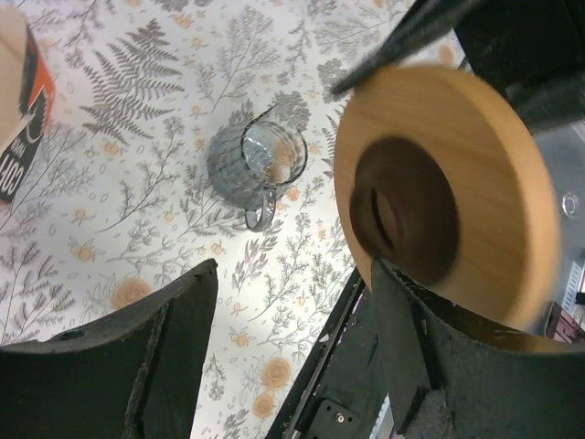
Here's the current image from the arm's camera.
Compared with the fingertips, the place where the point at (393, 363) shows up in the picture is lower.
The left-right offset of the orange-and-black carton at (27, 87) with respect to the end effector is 20.4 cm to the left.
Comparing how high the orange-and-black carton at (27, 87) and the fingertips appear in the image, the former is higher.
